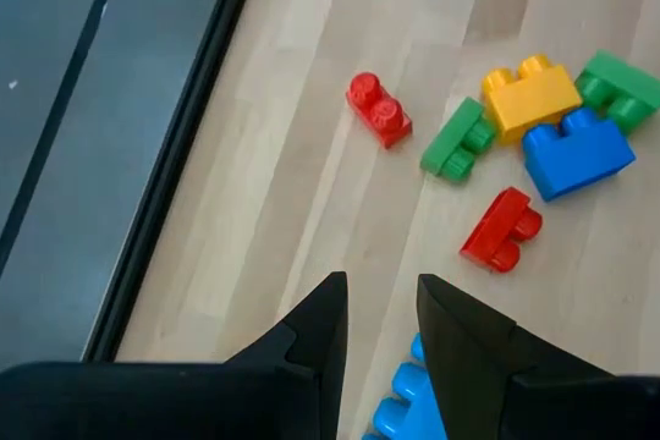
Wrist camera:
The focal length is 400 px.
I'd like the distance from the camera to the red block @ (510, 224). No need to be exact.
The range from the camera to the red block @ (510, 224) is 12 in.

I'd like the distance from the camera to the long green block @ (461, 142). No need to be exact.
The range from the camera to the long green block @ (461, 142) is 13 in.

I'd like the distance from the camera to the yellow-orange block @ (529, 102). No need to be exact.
The range from the camera to the yellow-orange block @ (529, 102) is 13 in.

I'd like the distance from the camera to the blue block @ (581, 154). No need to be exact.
The range from the camera to the blue block @ (581, 154) is 12 in.

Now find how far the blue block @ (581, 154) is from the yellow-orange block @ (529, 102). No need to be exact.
Taking depth into account, the yellow-orange block @ (529, 102) and the blue block @ (581, 154) are 2 in apart.

